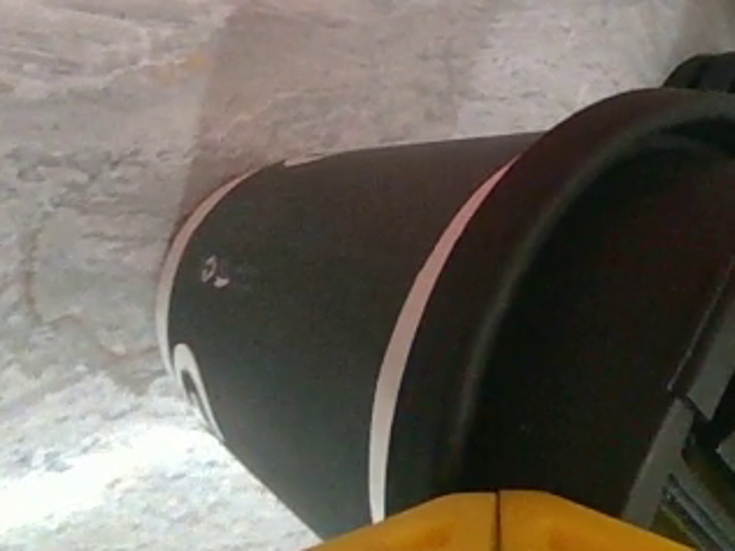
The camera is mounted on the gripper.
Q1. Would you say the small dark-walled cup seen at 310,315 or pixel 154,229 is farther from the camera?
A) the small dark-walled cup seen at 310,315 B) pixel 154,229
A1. B)

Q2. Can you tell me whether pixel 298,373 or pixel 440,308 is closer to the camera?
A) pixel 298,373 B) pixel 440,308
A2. B)

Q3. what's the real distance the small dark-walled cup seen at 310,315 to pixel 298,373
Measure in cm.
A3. 0.8 cm

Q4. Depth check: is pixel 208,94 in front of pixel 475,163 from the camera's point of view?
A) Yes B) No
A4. B)

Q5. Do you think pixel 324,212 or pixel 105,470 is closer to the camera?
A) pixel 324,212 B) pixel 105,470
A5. A)

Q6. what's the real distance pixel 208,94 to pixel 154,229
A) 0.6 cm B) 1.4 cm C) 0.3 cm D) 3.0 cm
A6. D)

